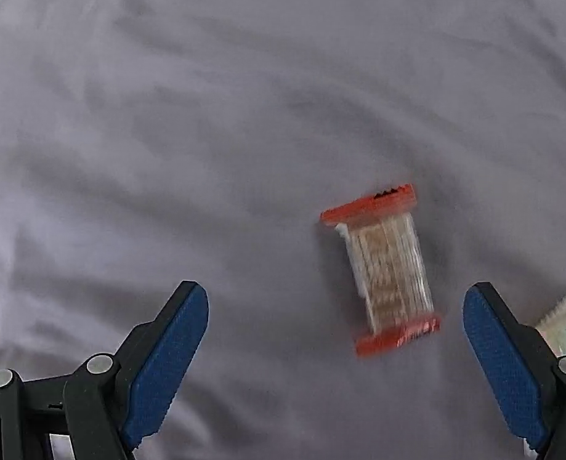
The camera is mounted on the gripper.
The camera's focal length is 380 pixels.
Q1. How far is the orange-ended cracker packet at (383, 269) away from the wrinkled lilac bedsheet at (269, 16)?
(1) 52 cm
(2) 7 cm
(3) 13 cm
(4) 26 cm
A1. 3

Q2. Of the orange-ended cracker packet at (383, 269) and the wrinkled lilac bedsheet at (269, 16), which sits deeper in the scene?
(1) the wrinkled lilac bedsheet
(2) the orange-ended cracker packet
A2. 1

Q3. how far away is point (76, 138) from the camera in this shot
(1) 9 cm
(2) 2 cm
(3) 17 cm
(4) 5 cm
A3. 3

Q4. Estimate depth: point (26, 217).
(1) 4 cm
(2) 16 cm
(3) 2 cm
(4) 9 cm
A4. 2

